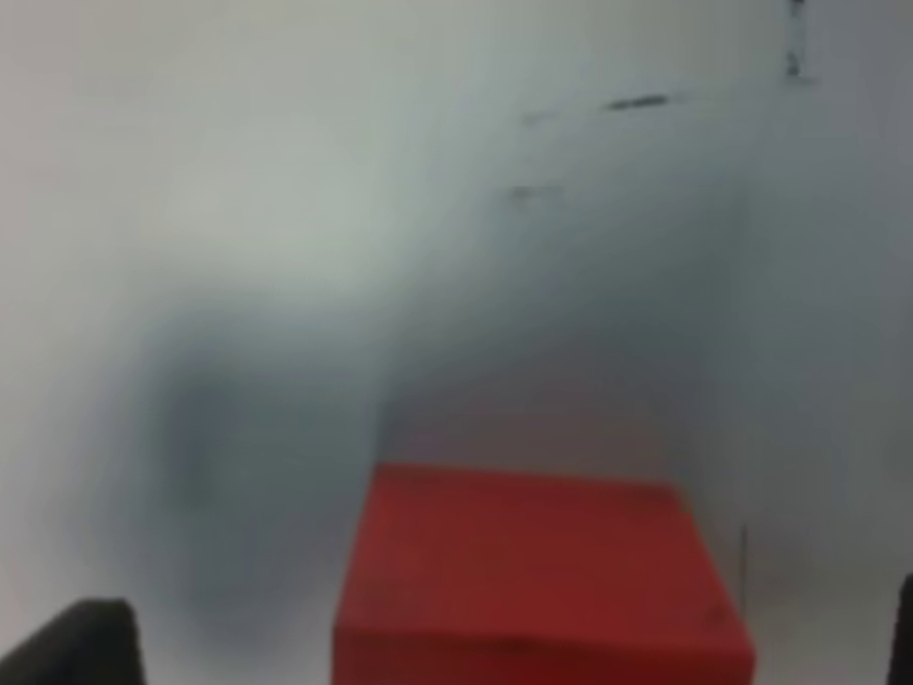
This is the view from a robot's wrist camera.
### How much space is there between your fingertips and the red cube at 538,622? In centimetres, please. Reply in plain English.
Measured at the fingertips, my distance to the red cube at 538,622 is 2.0 cm.

